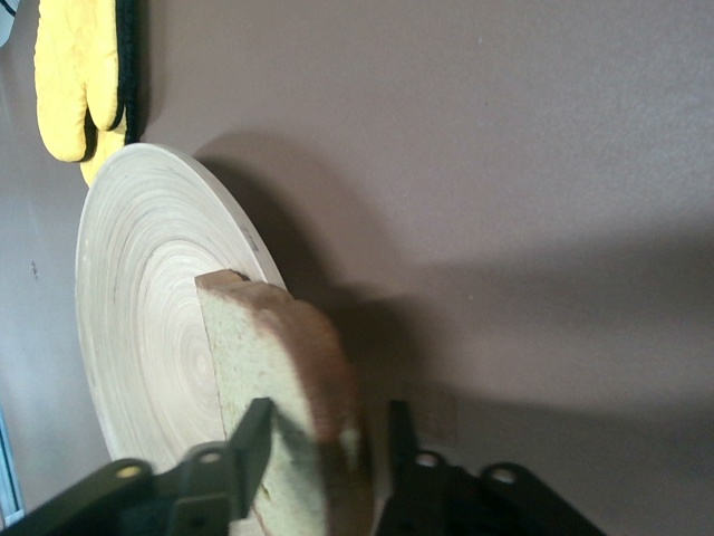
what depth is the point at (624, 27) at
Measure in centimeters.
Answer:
It's 12.6 cm away.
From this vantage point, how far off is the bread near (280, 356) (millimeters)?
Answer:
Looks like 150 mm.
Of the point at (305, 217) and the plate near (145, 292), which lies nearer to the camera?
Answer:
The point at (305, 217), I think.
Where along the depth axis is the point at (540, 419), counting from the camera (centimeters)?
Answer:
Looks like 16.0 cm.
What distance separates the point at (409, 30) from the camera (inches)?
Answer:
It's 6.8 in away.
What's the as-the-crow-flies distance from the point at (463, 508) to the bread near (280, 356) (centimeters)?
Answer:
Estimated: 7.5 cm.
